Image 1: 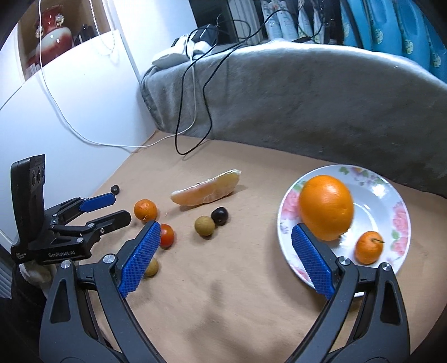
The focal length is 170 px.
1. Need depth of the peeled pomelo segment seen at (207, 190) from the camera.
25.4 centimeters
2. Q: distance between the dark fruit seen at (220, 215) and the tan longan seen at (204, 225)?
2.6 centimeters
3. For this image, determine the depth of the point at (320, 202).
15.0 centimeters
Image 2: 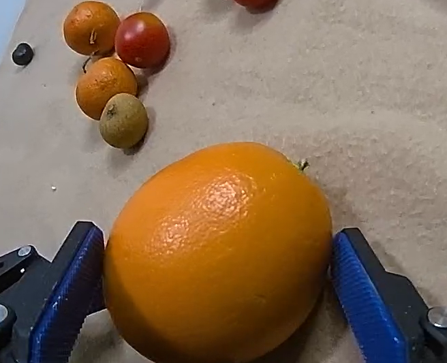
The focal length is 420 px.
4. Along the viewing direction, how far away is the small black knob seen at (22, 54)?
36.5 centimeters
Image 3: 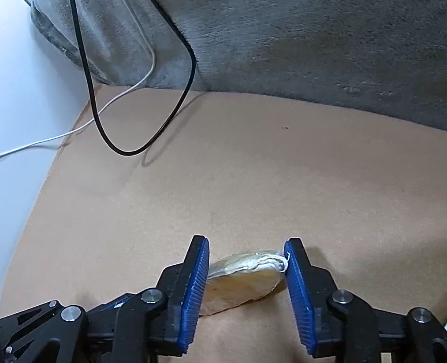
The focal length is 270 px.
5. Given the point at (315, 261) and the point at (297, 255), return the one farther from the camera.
the point at (315, 261)
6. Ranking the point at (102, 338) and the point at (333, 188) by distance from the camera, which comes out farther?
the point at (333, 188)
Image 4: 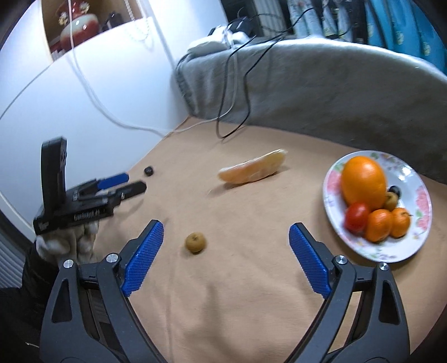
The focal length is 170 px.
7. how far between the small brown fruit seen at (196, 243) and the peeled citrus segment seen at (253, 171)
13.8 centimeters
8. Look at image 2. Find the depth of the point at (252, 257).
9.6 centimeters
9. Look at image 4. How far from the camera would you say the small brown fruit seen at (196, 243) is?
20.0 centimeters
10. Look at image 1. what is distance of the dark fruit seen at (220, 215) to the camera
22.3 centimeters
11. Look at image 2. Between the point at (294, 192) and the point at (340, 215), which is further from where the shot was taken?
the point at (340, 215)
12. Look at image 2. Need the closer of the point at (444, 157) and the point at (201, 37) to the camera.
the point at (444, 157)
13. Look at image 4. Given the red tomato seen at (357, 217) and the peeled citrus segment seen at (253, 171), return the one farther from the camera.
the peeled citrus segment
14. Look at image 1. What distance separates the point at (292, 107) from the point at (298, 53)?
8.6 centimeters
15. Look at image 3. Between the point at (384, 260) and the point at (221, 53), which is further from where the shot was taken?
the point at (221, 53)
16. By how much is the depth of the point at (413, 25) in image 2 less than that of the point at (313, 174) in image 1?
8.1 centimeters
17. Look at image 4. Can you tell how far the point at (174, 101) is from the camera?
47.2 centimeters
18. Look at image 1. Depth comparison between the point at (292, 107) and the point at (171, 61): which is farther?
the point at (171, 61)
